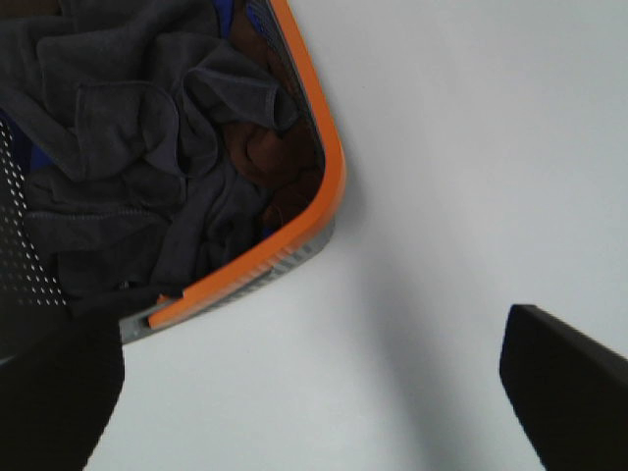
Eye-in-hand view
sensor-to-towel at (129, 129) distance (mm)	390
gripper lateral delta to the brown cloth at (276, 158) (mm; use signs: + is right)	-24
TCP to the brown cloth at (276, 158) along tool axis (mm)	260
